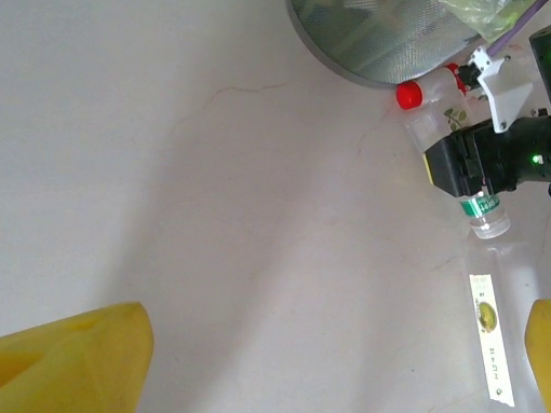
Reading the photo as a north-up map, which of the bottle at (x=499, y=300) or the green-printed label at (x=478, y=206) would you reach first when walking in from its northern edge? the green-printed label
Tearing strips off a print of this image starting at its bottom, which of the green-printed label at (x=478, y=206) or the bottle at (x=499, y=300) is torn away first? the bottle
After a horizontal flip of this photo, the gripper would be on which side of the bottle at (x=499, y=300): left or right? right
